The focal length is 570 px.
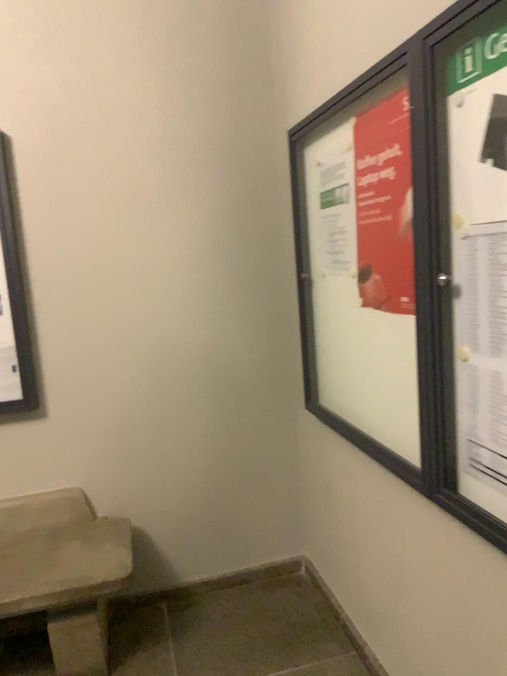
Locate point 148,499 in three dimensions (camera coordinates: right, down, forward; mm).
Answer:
(-470, 758, 2545)

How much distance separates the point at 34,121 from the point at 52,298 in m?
0.71

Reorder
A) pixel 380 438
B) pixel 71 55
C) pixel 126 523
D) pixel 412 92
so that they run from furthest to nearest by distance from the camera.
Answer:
pixel 126 523, pixel 71 55, pixel 380 438, pixel 412 92

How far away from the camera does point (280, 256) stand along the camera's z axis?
257cm

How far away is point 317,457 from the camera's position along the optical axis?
8.16 ft

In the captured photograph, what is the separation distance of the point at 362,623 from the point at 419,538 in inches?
28.9

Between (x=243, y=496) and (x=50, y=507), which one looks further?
(x=243, y=496)

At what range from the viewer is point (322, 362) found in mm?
2270

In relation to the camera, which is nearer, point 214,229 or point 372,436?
point 372,436

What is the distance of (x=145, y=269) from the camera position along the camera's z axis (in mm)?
2430

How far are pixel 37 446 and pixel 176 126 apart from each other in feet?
4.86

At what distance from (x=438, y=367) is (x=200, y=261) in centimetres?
137

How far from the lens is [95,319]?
2406 millimetres

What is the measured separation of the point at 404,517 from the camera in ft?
5.58

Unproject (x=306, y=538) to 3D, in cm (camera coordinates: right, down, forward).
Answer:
(26, 101, 274)

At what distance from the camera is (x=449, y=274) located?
4.34ft

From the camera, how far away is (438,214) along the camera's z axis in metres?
1.31

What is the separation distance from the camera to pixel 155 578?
8.44 ft

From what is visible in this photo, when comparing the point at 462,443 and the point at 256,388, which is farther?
the point at 256,388

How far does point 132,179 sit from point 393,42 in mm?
1242

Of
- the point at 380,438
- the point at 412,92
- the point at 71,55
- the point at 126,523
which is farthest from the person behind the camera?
the point at 126,523

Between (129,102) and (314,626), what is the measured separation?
2277 mm

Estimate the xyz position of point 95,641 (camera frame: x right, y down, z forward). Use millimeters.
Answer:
(-576, 1138, 2070)
